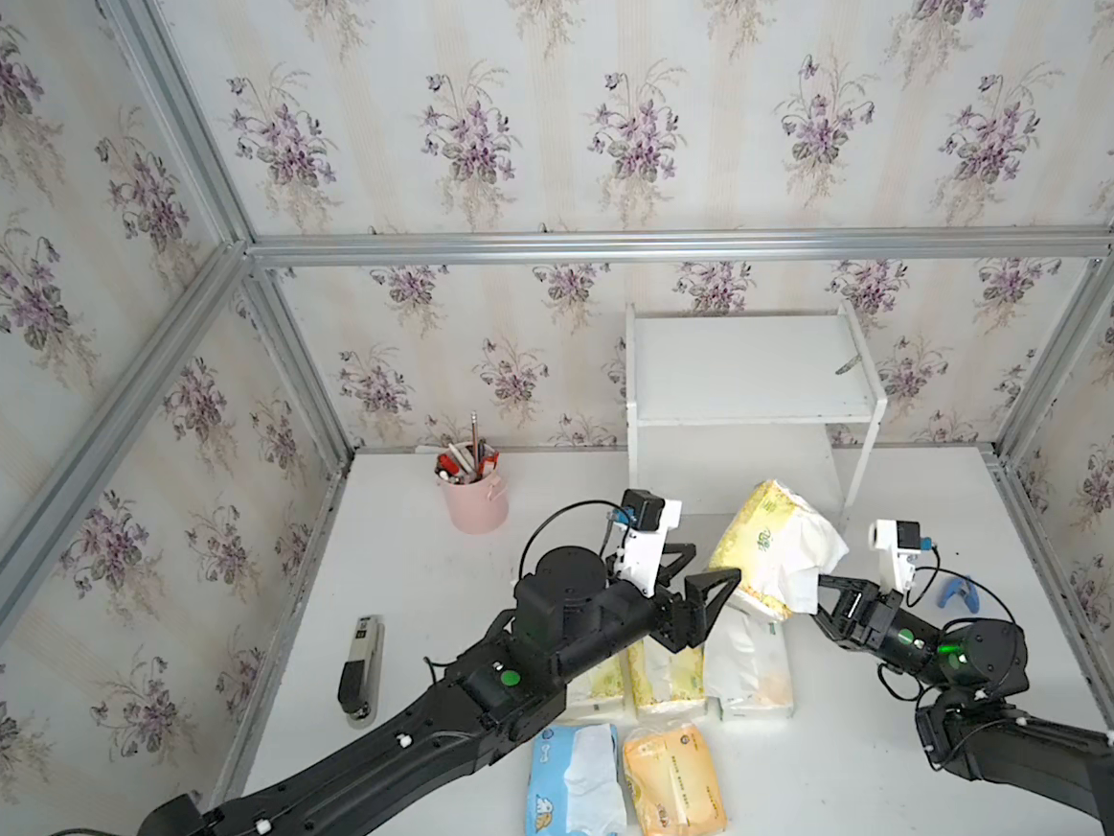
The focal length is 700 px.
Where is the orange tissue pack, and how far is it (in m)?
(670, 770), 0.841 m
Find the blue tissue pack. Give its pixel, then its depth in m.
(575, 794), 0.796 m
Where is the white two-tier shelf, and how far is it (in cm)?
(726, 405), 80.7 cm
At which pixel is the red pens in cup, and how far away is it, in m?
(462, 464), 1.070 m
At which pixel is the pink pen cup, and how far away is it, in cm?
(483, 504), 105.7 cm
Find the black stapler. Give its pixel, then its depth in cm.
(361, 688), 88.2 cm
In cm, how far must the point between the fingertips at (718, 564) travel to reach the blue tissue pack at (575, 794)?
32.2
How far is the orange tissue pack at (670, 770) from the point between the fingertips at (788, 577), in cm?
29.1
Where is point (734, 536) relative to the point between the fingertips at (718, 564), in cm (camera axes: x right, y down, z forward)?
1.5, -2.8, -0.4
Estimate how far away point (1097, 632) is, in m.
1.053
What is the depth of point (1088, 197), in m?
0.945
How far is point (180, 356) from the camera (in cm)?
79.5
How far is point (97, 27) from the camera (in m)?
0.721
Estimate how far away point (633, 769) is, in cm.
84.4
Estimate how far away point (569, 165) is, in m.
0.911
